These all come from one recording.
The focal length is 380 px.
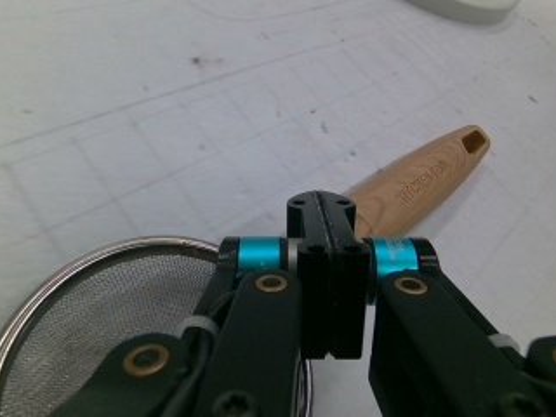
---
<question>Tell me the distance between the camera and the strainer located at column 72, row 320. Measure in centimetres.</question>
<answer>About 8.4 cm.</answer>
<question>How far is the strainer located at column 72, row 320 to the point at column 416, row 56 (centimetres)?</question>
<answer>About 21.8 cm.</answer>
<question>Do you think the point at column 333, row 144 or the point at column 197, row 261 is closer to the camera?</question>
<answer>The point at column 197, row 261.</answer>
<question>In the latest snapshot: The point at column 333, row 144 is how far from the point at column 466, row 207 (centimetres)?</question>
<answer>About 6.8 cm.</answer>
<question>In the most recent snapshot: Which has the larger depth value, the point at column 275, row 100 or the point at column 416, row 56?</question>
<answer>The point at column 416, row 56.</answer>
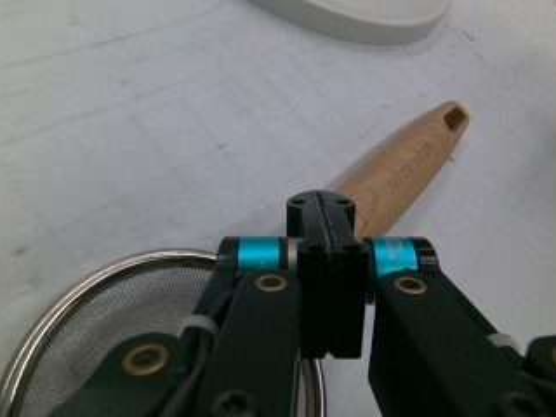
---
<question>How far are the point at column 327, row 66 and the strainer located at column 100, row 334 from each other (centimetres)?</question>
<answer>About 14.5 cm.</answer>
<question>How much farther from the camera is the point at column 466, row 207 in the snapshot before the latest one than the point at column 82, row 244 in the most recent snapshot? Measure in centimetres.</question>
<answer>6.6 cm.</answer>
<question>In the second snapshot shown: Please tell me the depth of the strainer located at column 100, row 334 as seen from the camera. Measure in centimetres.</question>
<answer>About 8.8 cm.</answer>
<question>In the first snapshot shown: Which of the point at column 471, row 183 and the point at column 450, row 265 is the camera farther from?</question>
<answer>The point at column 471, row 183.</answer>
